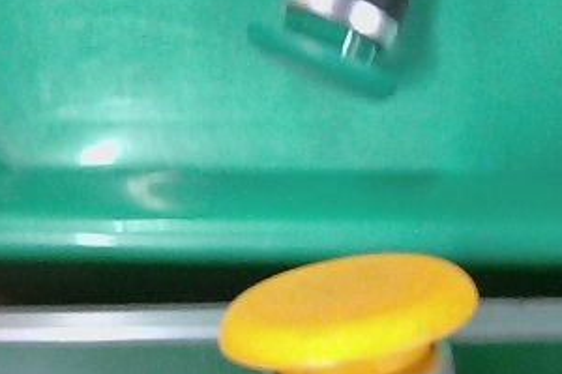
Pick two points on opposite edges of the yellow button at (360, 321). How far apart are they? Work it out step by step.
True span ≈ 4.0 cm
Edge pixels: (221, 336), (474, 309)
Span in pixels = √((474 − 221)² + (336 − 309)²) = 254 px
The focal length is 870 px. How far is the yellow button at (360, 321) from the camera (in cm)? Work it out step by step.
Depth = focal length × true span ÷ span in pixels = 870 × 4.0 ÷ 254 = 13.7 cm
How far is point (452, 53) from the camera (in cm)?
22.7
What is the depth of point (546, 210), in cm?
21.2
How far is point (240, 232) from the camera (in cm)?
21.3
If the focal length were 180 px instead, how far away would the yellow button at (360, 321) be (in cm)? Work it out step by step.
Depth = focal length × true span ÷ span in pixels = 180 × 4.0 ÷ 254 = 2.8 cm
